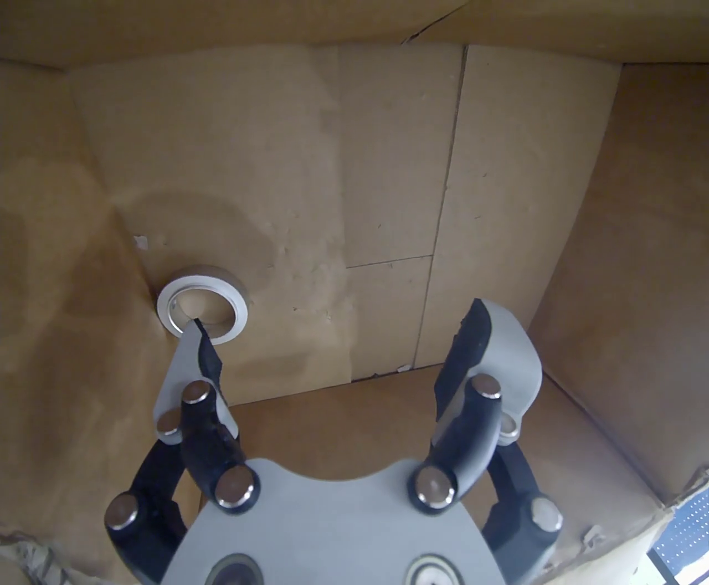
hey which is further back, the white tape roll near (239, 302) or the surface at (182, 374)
The white tape roll near (239, 302).

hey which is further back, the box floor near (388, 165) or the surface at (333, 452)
The surface at (333, 452).

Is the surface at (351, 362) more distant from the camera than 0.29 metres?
No.

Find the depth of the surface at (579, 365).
19.8 centimetres.

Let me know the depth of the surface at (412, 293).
19.7 centimetres.

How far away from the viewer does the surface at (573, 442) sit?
18.0 centimetres.

